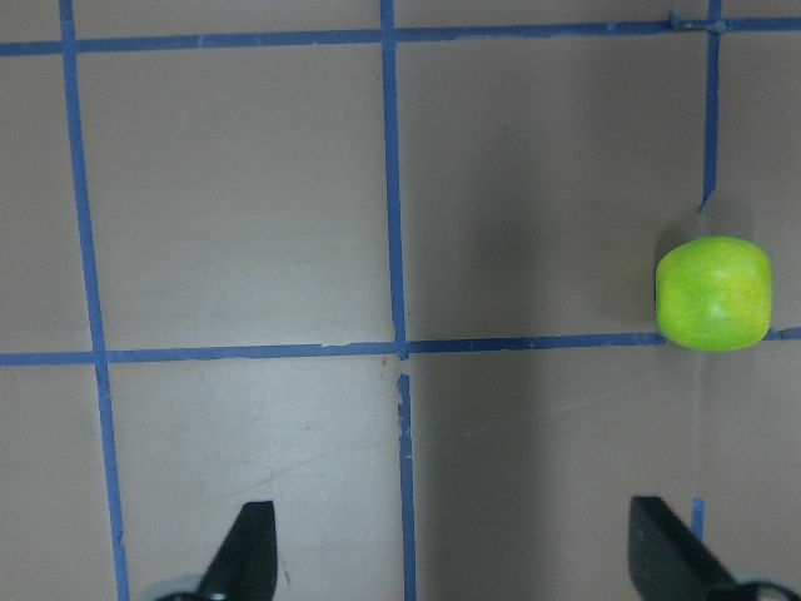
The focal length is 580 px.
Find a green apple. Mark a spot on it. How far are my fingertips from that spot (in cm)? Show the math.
Where the fingertips would meet: pixel (448, 511), depth ≈ 16.0 cm
Green apple: pixel (714, 281), depth ≈ 39.0 cm
Forward = object depth - fingertip depth = 39.0 - 16.0 = 23.0 cm
Right of the fingertips ≈ 19.6 cm
Down from the fingertips ≈ -7.2 cm
Total distance = √(forward² + right² + down²) = √(23.0² + 19.6² + (-7.2)²) = 31.1 cm
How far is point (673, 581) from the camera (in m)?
0.12
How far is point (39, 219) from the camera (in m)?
0.45
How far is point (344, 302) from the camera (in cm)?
45.8
